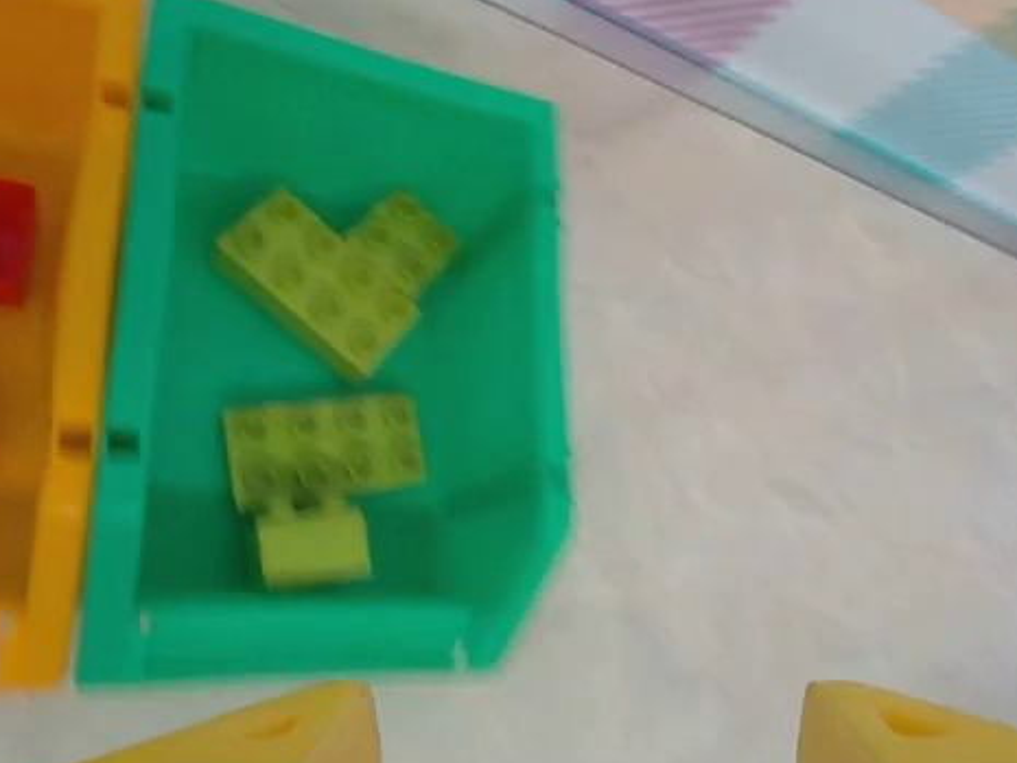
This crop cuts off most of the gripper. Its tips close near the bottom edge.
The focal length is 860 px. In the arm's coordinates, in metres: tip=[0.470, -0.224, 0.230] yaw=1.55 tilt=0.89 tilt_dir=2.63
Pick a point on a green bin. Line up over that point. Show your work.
Green bin: pixel (333, 637)
Where the gripper would land: (245, 691)
Offset right in the picture ≈ 0.016 m
Offset up in the picture ≈ 0.015 m
Picture right, in the arm's axes = (cos(yaw), sin(yaw)) = (cos(1.55), sin(1.55)) = (0.021, 1.000)
Picture up, in the arm's axes = (-sin(yaw), cos(yaw)) = (-1.000, 0.021)
Move = offset right * picture right + offset up * picture up = 0.016 * (0.021, 1.000) + 0.015 * (-1.000, 0.021) = (-0.015, 0.016) m
Target = tip + move = (0.470, -0.224) + (-0.015, 0.016) = (0.455, -0.208) m
Length of the move = sqrt((-0.015)^2 + 0.016^2) = 0.022 m
Lined up already (within 0.02 m)? 0.022 >= 0.02, so no
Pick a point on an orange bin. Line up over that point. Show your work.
Orange bin: pixel (51, 530)
Where the gripper would land: (245, 691)
Offset right in the picture ≈ -0.057 m
Offset up in the picture ≈ 0.036 m
Picture right, in the arm's axes = (cos(yaw), sin(yaw)) = (cos(1.55), sin(1.55)) = (0.021, 1.000)
Picture up, in the arm's axes = (-sin(yaw), cos(yaw)) = (-1.000, 0.021)
Move = offset right * picture right + offset up * picture up = -0.057 * (0.021, 1.000) + 0.036 * (-1.000, 0.021) = (-0.037, -0.056) m
Target = tip + move = (0.470, -0.224) + (-0.037, -0.056) = (0.433, -0.280) m
Length of the move = sqrt((-0.037)^2 + (-0.056)^2) = 0.067 m
Lined up already (within 0.02 m)? 0.067 >= 0.02, so no
